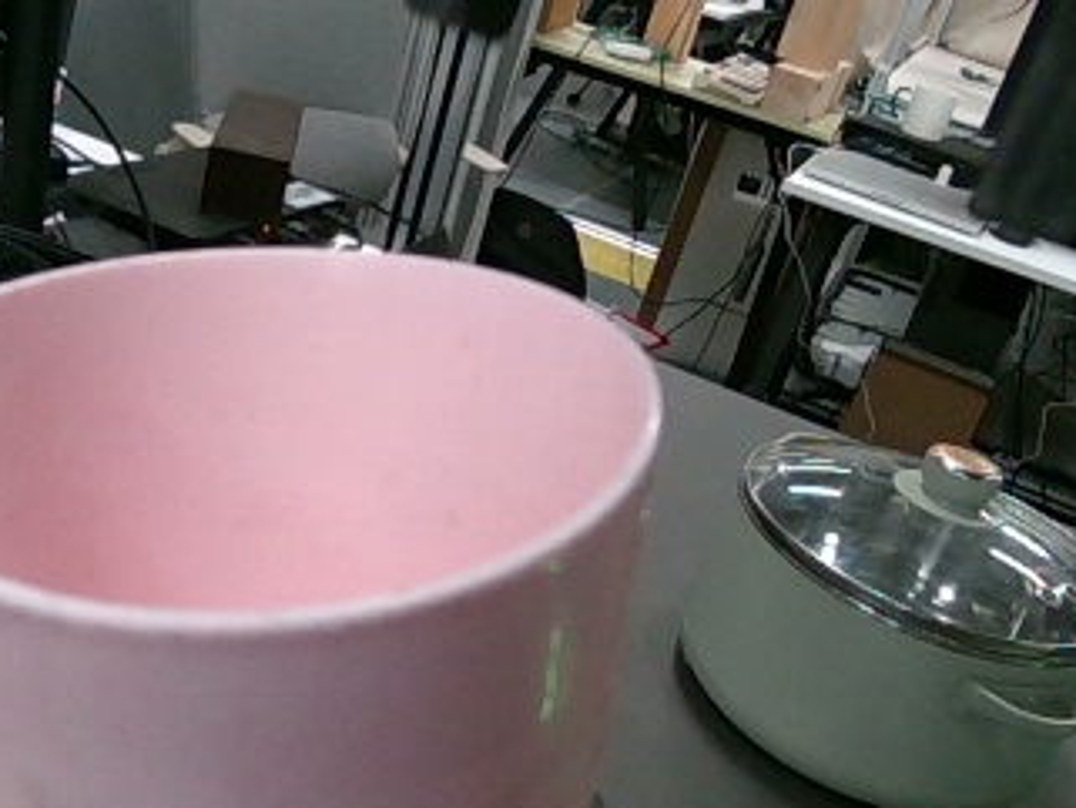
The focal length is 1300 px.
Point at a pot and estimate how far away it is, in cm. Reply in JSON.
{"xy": [896, 655], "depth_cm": 71.5}
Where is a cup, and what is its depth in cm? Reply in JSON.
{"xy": [263, 668], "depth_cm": 8.2}
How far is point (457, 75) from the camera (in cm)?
129.3
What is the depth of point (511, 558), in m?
0.087
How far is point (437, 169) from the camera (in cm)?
135.5
